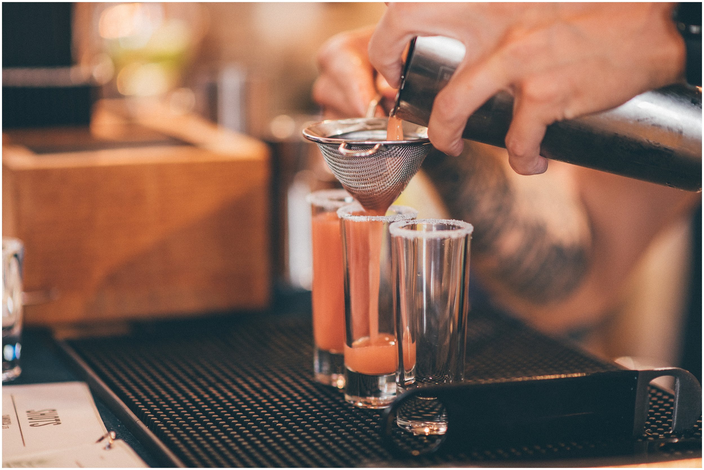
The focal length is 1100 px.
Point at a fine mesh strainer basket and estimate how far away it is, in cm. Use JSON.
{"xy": [371, 157], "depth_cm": 57.0}
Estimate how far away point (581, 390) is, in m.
0.568
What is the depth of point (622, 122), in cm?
56.4
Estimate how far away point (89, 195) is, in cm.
80.5
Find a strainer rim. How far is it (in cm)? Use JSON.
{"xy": [359, 141], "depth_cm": 57.1}
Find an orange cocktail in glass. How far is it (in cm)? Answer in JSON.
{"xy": [369, 306], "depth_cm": 59.3}
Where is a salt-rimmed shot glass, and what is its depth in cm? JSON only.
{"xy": [429, 312], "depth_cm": 56.1}
